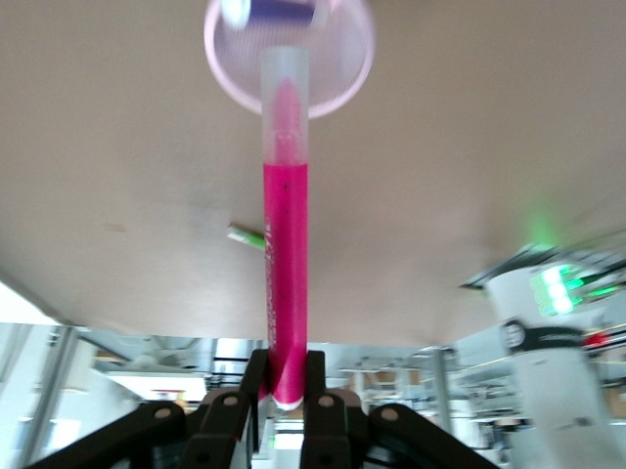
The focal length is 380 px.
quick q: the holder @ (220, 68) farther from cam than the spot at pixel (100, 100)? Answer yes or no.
No.
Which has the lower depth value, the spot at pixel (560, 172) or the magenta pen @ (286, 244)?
The magenta pen @ (286, 244).
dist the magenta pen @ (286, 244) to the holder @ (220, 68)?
13.7 cm.
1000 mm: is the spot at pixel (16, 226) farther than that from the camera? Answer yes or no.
No.
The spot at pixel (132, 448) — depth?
9.7 cm.
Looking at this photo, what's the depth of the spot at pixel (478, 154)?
41.6 cm.
